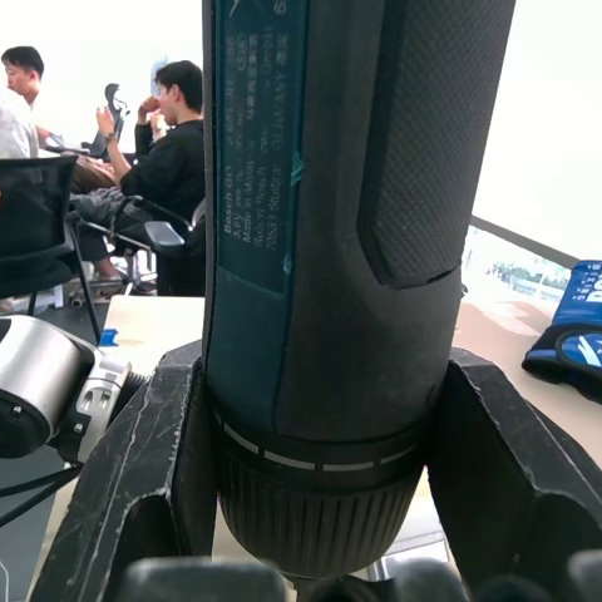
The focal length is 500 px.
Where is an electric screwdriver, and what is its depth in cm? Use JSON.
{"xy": [349, 107], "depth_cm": 5.3}
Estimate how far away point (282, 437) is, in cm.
7.0
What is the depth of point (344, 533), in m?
0.079
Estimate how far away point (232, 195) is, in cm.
6.1
